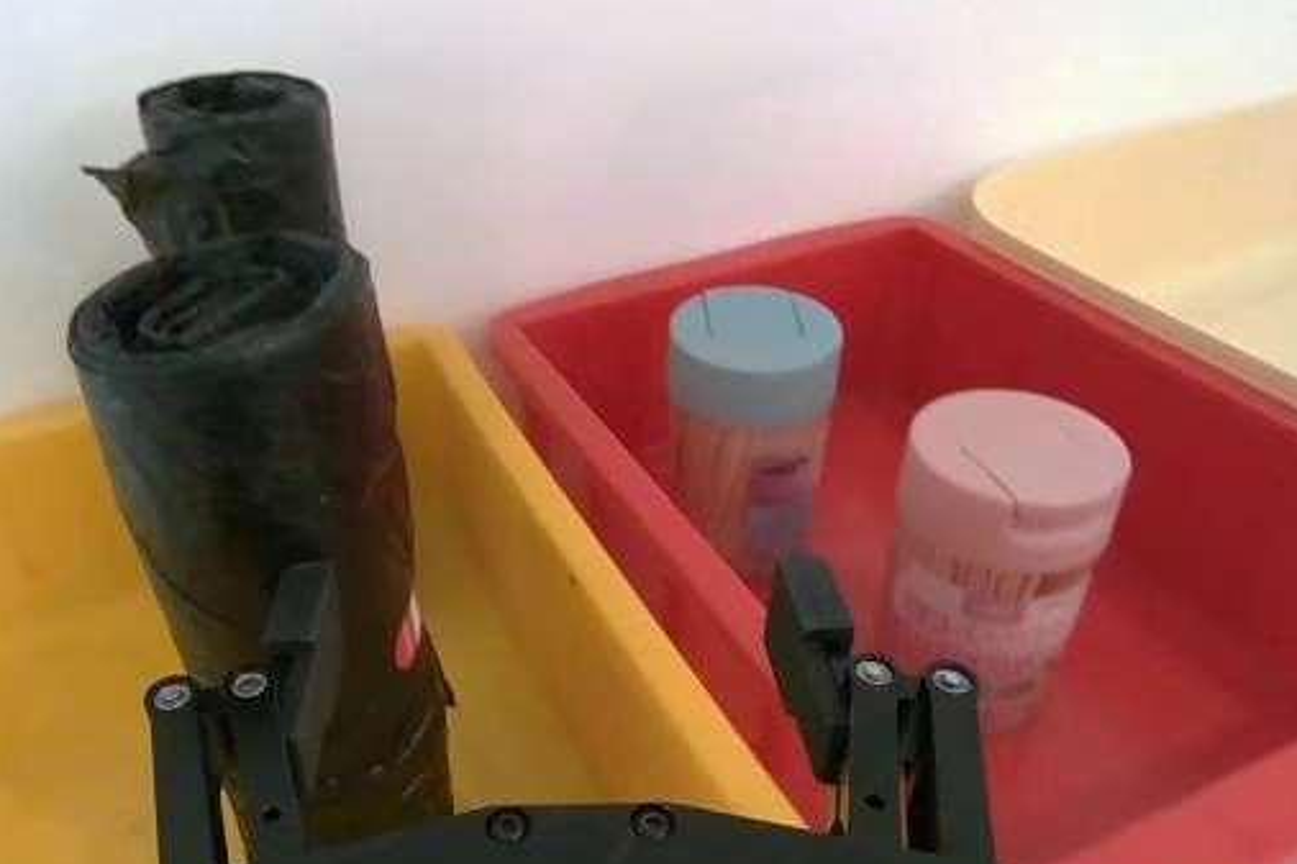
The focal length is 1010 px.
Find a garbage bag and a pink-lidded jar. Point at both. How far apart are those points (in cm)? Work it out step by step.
Garbage bag: pixel (231, 357), depth ≈ 13.9 cm
Pink-lidded jar: pixel (1013, 475), depth ≈ 24.0 cm
Difference across the image ≈ 15.8 cm
Depth difference = 24.0 - 13.9 = 10.1 cm
Total distance = √(difference across the image² + depth difference²) = √(15.8² + 10.1²) = 18.8 cm
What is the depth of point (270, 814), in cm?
13.3
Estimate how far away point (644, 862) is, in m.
0.110
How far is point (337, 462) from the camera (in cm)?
15.7
